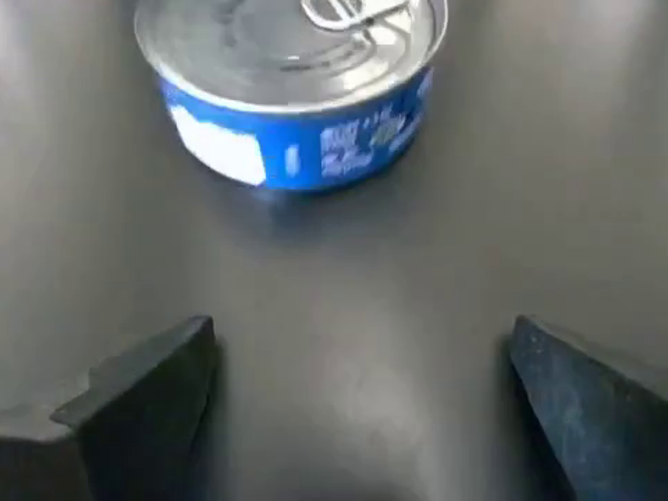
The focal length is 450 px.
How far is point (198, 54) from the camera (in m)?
0.116
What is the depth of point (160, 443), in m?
0.078
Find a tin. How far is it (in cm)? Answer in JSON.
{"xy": [295, 78], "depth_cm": 11.2}
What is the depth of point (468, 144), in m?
0.143
